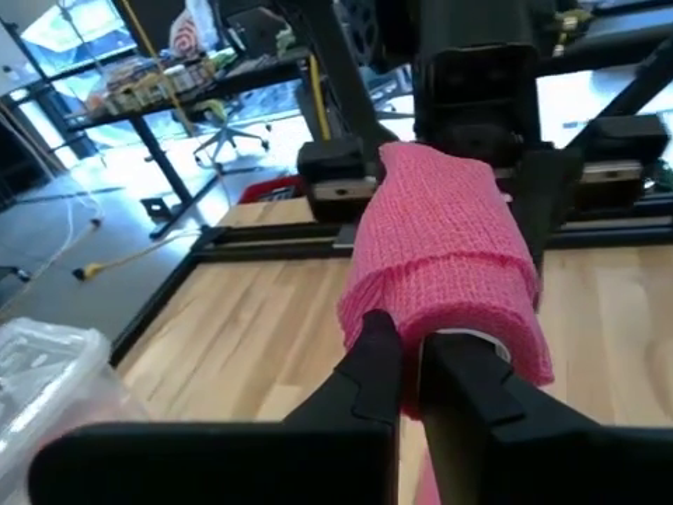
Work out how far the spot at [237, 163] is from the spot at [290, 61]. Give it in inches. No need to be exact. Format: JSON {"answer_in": 67}
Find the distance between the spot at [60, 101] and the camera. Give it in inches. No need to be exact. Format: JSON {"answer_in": 161}
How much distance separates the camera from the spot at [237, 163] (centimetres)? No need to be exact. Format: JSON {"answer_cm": 343}
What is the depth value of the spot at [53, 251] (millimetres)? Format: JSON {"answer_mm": 3281}
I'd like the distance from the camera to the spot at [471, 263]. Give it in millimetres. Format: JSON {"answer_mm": 101}
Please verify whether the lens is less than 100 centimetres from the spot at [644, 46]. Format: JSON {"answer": true}
